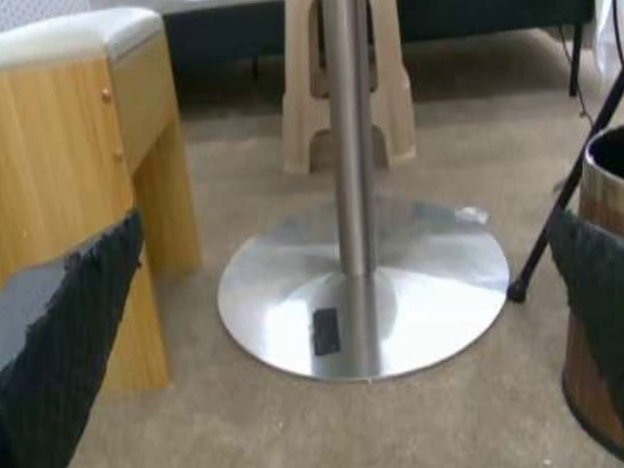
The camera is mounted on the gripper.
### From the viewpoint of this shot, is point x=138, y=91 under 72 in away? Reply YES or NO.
YES

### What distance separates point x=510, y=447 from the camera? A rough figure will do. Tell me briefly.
Around 25 in.

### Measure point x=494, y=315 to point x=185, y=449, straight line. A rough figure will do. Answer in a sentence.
They're about 20 in apart.

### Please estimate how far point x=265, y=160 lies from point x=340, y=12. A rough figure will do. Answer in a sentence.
They're about 31 in apart.

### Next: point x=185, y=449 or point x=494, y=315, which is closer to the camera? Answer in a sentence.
That's point x=185, y=449.

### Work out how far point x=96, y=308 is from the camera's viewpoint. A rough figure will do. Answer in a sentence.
I'd estimate 4 in.

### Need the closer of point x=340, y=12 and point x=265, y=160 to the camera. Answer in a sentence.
The closer one is point x=340, y=12.

